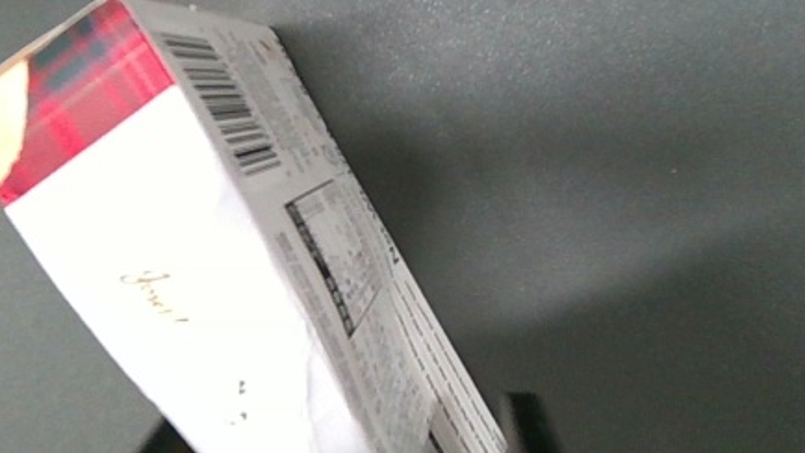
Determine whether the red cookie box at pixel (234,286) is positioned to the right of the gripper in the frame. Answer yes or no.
no
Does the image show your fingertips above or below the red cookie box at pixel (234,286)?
below
